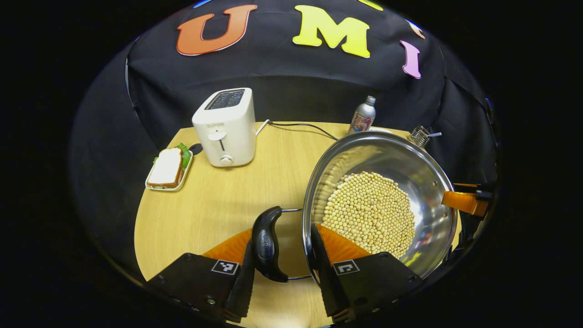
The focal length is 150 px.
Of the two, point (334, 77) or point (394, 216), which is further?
point (334, 77)

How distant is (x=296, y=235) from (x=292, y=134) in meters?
0.339

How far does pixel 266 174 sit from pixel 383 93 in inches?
27.76

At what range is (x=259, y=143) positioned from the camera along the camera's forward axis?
16.42 inches

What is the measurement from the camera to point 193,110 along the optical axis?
17.88 inches

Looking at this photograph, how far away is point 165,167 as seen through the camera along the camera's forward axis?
0.267m

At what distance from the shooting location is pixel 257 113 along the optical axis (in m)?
0.550

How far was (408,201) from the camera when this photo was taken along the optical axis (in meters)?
0.185

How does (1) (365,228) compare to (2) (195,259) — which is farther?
(1) (365,228)

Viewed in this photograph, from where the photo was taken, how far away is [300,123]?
47.8 centimetres

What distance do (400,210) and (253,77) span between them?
23.65 inches

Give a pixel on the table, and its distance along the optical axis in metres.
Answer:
[218, 205], 0.269 metres

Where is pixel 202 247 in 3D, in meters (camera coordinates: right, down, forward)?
(-0.166, 0.174, 0.196)

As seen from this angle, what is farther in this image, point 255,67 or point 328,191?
point 255,67

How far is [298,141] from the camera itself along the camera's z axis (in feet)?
1.424

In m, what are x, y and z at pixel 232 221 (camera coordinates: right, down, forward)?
(-0.113, 0.123, 0.250)

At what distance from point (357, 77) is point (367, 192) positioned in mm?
572

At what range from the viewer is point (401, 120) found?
0.628 m
